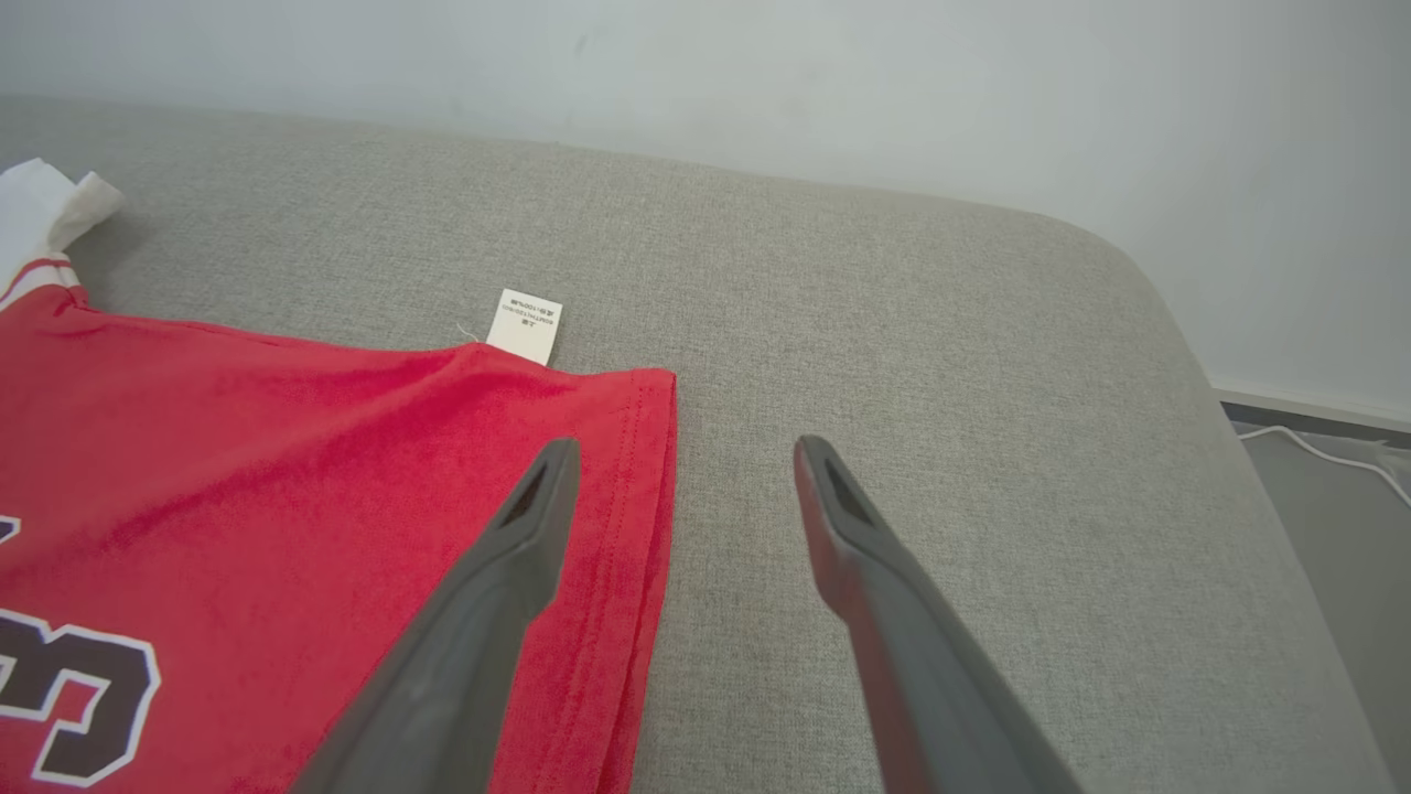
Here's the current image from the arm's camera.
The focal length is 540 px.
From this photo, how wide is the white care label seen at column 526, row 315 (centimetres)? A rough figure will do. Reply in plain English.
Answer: The real width of the white care label seen at column 526, row 315 is roughly 3 centimetres.
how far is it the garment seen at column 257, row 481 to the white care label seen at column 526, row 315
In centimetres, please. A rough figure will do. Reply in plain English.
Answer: The distance of the garment seen at column 257, row 481 from the white care label seen at column 526, row 315 is about 11 centimetres.
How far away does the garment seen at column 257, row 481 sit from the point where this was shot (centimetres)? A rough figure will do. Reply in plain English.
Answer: Relative to the camera, the garment seen at column 257, row 481 sits at a depth of 18 centimetres.
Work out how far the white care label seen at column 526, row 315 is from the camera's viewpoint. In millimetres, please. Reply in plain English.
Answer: The estimated depth of the white care label seen at column 526, row 315 from the camera is 231 millimetres.
